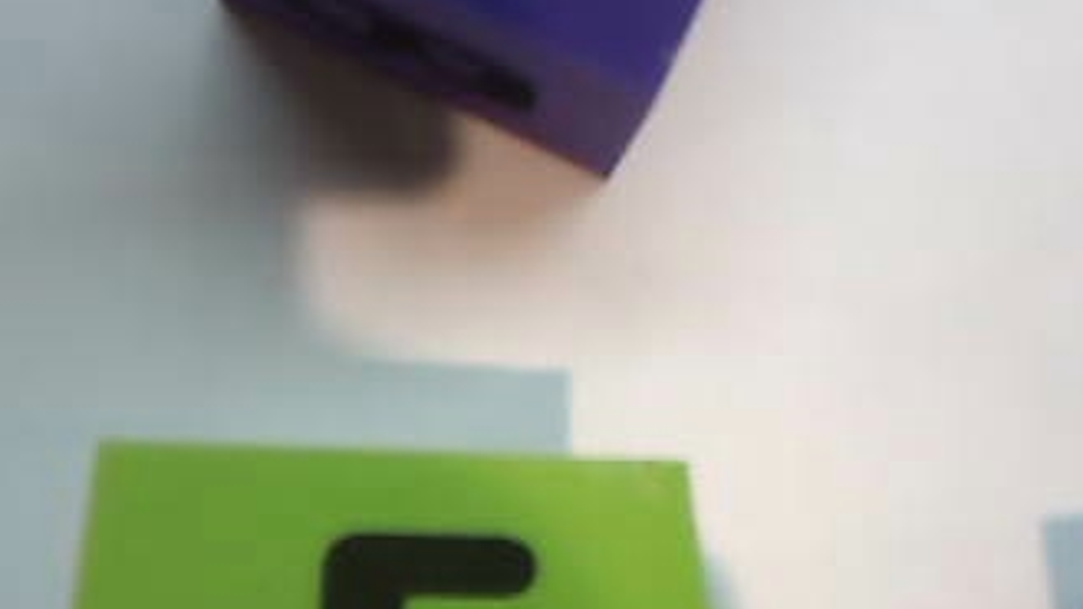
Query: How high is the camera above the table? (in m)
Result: 0.17 m.
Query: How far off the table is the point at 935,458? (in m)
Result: 0.00 m.
